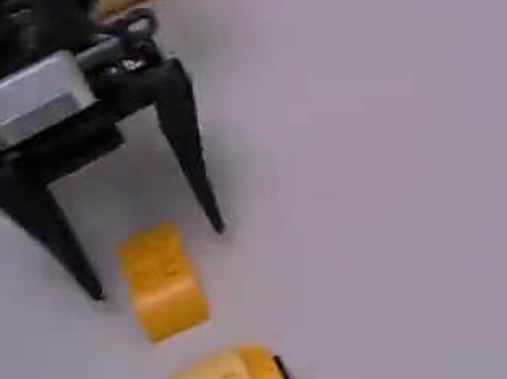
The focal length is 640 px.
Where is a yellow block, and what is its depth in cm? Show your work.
Position in the image: (169, 305)
Edge pixels: (139, 232), (181, 331)
Size in pixels = √((181 - 139)² + (331 - 232)²) = 108 px
True size ≈ 5.5 cm
Distance = focal length × true size / size in pixels = 640 × 5.5 / 108 = 32.6 cm
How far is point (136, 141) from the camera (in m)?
0.401
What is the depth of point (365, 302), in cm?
30.3
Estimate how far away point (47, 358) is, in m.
0.317
